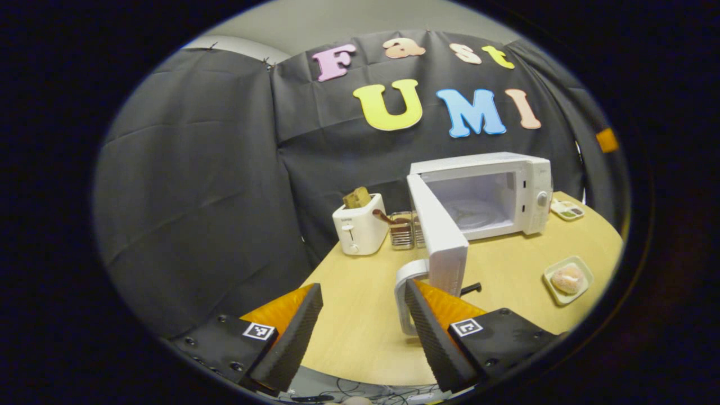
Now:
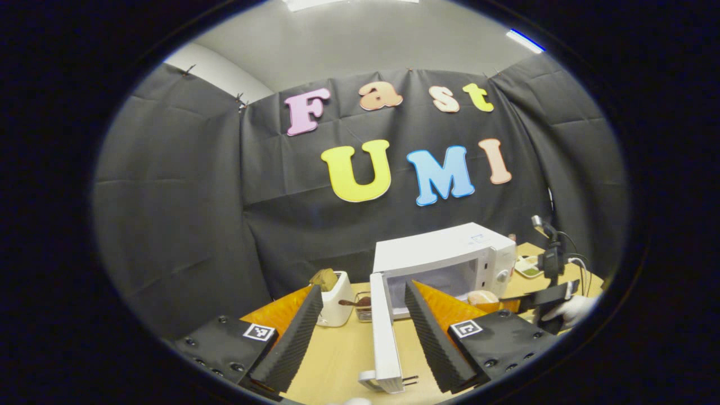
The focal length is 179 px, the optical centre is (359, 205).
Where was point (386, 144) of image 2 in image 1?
[414, 82]
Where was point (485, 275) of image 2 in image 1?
[524, 197]
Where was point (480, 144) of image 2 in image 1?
[507, 92]
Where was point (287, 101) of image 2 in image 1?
[314, 56]
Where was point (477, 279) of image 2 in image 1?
[516, 201]
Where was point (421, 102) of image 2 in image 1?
[444, 53]
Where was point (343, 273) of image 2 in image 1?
[377, 195]
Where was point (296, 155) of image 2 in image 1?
[328, 96]
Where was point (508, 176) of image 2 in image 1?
[538, 124]
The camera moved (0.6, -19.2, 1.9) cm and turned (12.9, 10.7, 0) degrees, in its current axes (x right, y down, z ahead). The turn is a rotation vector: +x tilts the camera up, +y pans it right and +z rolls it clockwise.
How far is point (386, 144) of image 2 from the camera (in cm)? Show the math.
In image 1: (414, 82)
Lens distortion: too large to triangulate
Depth ≈ 87.2 cm
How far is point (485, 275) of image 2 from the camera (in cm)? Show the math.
In image 1: (524, 197)
Lens distortion: too large to triangulate
Depth ≈ 42.5 cm
